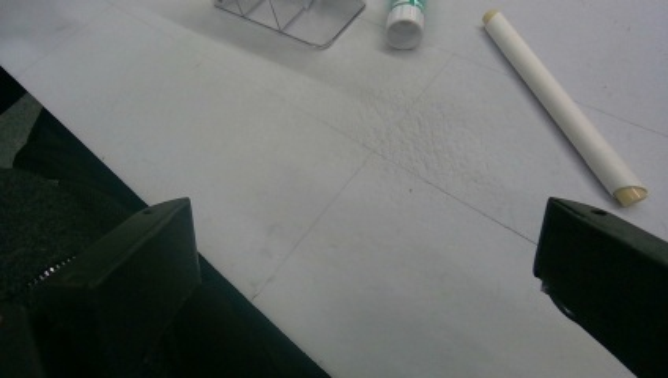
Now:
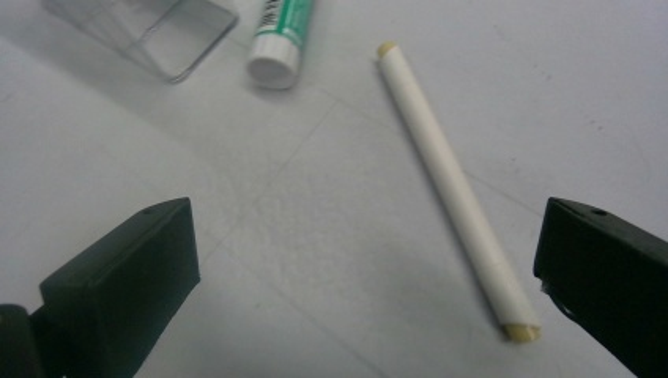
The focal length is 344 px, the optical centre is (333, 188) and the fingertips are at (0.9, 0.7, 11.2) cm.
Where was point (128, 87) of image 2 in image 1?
[286, 54]
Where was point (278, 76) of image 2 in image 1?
[407, 38]
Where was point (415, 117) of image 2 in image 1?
[521, 57]
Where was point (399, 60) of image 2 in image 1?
[502, 21]
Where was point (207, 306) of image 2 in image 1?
[371, 192]
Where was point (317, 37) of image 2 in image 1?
[431, 13]
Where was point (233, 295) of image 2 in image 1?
[390, 184]
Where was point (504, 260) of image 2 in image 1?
[608, 146]
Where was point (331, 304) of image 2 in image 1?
[468, 188]
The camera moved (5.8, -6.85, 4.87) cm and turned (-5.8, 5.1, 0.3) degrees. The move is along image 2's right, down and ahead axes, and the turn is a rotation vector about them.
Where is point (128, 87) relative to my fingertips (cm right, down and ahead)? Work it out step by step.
Same point in image 1: (286, 54)
Lens distortion: small
Without the rotation = (286, 54) rotated by (5.8, -5.1, -0.3) degrees = (250, 10)
Parallax in x = 250 − 128 = 122 px
Pixels from centre = 250 − 333 = -83 px
Depth = (focal length × move right − pixels from centre × move ahead) ÷ parallax = (344 × 5.8 − (-83) × 4.87) ÷ 122 = (1995.2 − (-404.21)) ÷ 122 = 2399.41 ÷ 122 = 19.7 cm
Right of the camera ≈ -11.9 cm
Down from the camera ≈ -5.9 cm
From the fingertips = (right, down, depth) − fingertips = (-11.9, -5.9, 19.7) − (0.9, 0.7, 11.2) = (-12.8, -6.6, 8.5) cm
Is that point where the fingertips would close? no
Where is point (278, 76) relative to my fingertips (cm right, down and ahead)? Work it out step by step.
Same point in image 1: (407, 38)
Lens distortion: small
Without the rotation = (407, 38) rotated by (5.8, -5.1, -0.3) degrees = (377, -3)
Parallax in x = 377 − 278 = 99 px
Pixels from centre = 377 − 333 = 44 px
Depth = (focal length × move right − pixels from centre × move ahead) ÷ parallax = (344 × 5.8 − 44 × 4.87) ÷ 99 = (1995.2 − 214.28) ÷ 99 = 1780.92 ÷ 99 = 18.0 cm
Right of the camera = (x − centre x) × depth ÷ focal length = (278 − 333) × 18.0 ÷ 344 = -2.9 cm
Down from the camera = (y − centre y) × depth ÷ focal length = (76 − 188) × 18.0 ÷ 344 = -5.9 cm
From the fingertips = (right, down, depth) − fingertips = (-2.9, -5.9, 18.0) − (0.9, 0.7, 11.2) = (-3.8, -6.6, 6.8) cm
Is that point where the fingertips would close? no
